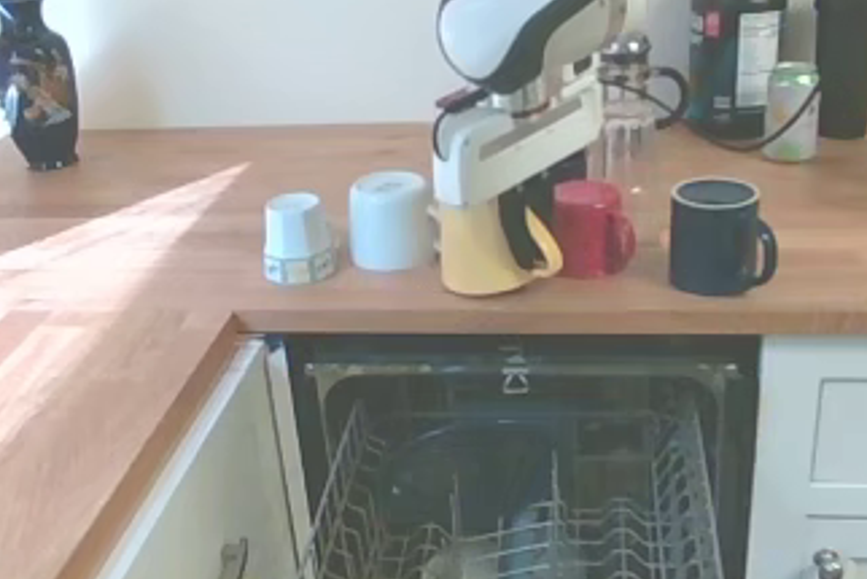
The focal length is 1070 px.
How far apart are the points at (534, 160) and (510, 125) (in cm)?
4.9
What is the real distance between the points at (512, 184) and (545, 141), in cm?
5.1
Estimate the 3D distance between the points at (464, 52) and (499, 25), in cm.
3.9
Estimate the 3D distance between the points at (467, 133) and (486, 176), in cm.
5.0
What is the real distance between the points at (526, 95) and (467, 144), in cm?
6.8
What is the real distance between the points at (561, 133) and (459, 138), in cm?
13.5
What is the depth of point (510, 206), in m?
1.008
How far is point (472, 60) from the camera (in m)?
0.802
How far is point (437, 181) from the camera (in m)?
0.949
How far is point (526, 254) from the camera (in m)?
1.035
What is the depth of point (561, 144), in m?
1.015
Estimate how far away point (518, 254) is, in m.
1.045
